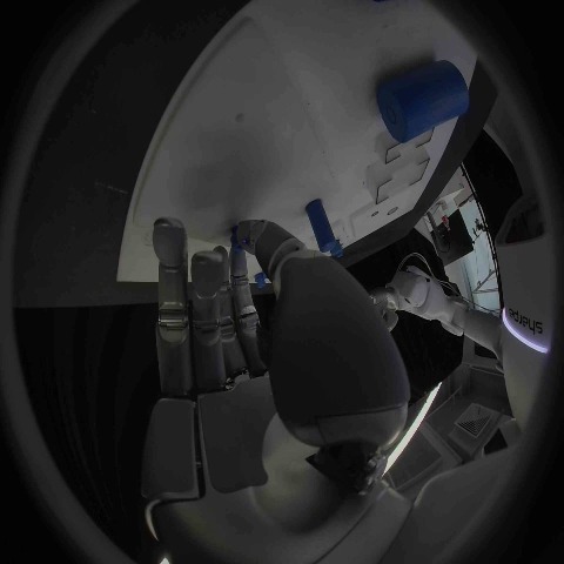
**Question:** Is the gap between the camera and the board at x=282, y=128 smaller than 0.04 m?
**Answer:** No.

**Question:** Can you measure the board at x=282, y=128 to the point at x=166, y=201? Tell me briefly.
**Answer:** Approximately 0.074 m.

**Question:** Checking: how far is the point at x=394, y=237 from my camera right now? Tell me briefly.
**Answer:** 0.526 m.

